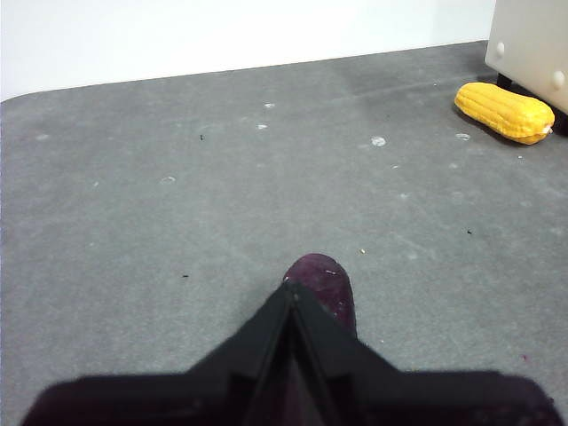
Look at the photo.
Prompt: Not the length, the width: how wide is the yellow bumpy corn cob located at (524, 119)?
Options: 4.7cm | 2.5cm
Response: 4.7cm

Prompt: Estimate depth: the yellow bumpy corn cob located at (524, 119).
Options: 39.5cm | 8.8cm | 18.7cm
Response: 39.5cm

